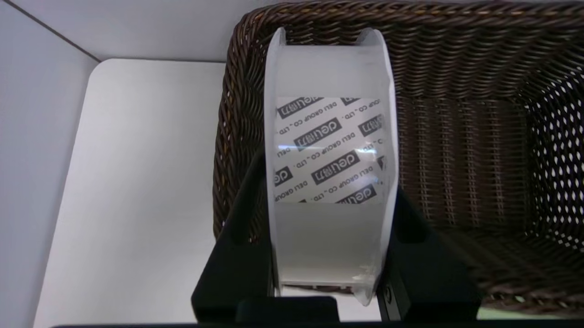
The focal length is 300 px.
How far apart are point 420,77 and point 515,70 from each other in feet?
0.25

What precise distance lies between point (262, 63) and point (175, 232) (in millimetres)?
199

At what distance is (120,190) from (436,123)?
1.142 ft

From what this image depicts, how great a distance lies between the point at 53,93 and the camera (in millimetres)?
313

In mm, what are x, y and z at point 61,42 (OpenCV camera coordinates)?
(-250, -135, 317)

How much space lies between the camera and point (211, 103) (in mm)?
336

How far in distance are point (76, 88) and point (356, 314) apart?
39.2cm

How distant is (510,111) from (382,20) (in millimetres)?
175

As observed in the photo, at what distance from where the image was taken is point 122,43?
1.064 feet

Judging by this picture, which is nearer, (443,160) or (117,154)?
(443,160)

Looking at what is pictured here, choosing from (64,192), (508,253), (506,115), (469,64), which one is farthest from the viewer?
(64,192)

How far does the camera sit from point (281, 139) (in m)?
0.08

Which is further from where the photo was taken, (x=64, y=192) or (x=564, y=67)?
(x=64, y=192)

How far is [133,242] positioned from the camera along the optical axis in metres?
0.32

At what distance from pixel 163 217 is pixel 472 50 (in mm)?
331

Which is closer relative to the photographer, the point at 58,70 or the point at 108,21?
the point at 108,21

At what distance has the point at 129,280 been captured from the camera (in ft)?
1.02

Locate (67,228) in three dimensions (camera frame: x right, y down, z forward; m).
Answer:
(-0.256, 0.071, 0.332)

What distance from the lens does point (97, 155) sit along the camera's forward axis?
0.34m

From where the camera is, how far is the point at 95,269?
31.9 centimetres

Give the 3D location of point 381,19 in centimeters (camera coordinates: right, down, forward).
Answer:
(6.3, -10.3, 20.5)

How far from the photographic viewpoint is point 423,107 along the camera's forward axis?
0.29m

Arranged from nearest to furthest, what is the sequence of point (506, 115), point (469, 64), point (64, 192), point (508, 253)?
1. point (508, 253)
2. point (469, 64)
3. point (506, 115)
4. point (64, 192)
